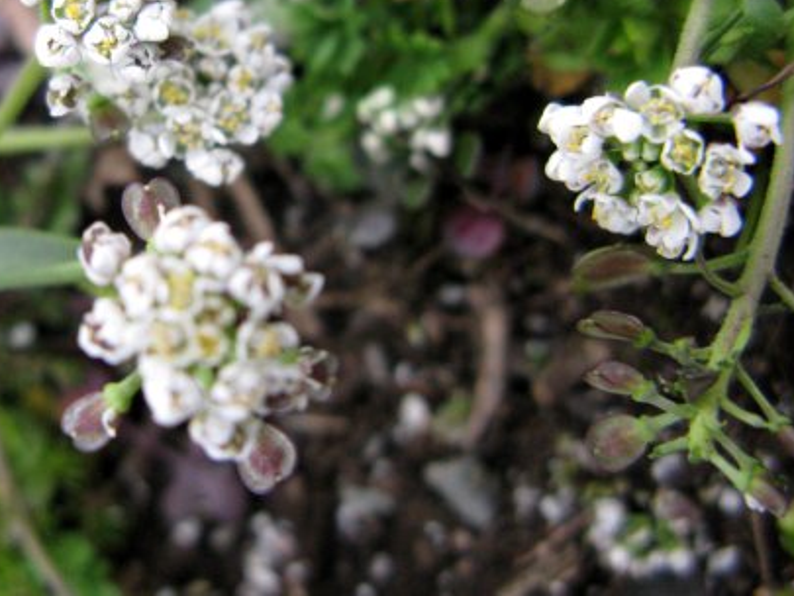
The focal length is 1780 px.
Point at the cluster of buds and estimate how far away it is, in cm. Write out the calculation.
Pixel: (197, 334)
Endpoints: (126, 193), (291, 471)
Span in the image = √((291 − 126)² + (471 − 193)²) = 323 px
Physical span ≈ 2.3 cm
Distance = focal length × physical span ÷ span in the image = 1780 × 2.3 ÷ 323 = 12.7 cm
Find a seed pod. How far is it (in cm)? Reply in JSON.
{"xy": [614, 328], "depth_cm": 13.9}
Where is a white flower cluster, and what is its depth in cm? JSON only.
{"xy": [140, 32], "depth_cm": 14.1}
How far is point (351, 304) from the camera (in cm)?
19.9
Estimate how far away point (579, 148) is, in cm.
13.7
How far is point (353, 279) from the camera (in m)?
0.199
